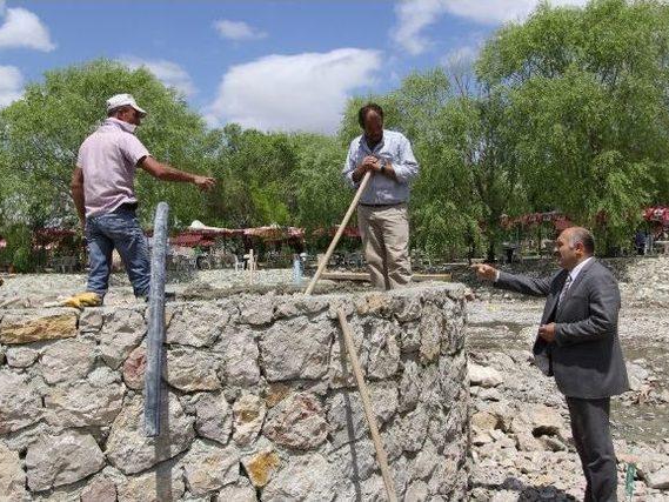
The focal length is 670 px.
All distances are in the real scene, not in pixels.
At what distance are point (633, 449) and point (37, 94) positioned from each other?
3056 centimetres

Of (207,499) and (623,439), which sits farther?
(623,439)

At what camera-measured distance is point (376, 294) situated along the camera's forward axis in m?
4.63

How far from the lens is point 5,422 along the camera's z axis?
147 inches

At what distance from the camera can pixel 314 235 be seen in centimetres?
3927

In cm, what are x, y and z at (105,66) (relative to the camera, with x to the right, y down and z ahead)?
(-1043, -840, 3045)

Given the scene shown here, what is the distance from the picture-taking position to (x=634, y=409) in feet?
32.8

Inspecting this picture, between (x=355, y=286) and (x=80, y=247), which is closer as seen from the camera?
(x=355, y=286)

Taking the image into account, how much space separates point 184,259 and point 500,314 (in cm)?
1852

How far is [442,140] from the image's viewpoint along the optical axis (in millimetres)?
29250

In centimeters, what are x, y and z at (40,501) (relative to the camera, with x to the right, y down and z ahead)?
(-167, 142, 379)

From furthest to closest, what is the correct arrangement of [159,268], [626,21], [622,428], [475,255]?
1. [475,255]
2. [626,21]
3. [622,428]
4. [159,268]

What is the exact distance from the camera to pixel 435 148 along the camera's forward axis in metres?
29.1

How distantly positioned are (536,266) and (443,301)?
85.0ft

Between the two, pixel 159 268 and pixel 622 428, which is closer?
pixel 159 268

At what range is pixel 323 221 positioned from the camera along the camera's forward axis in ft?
122

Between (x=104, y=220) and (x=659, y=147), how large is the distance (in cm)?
2890

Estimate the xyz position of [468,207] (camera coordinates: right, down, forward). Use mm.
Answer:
(5923, -1924, 29933)

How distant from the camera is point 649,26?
91.7 ft

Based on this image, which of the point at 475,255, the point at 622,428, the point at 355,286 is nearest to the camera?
the point at 355,286

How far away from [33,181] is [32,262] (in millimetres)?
7560

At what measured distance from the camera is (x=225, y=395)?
13.3 ft

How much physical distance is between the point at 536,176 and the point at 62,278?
19.9 m
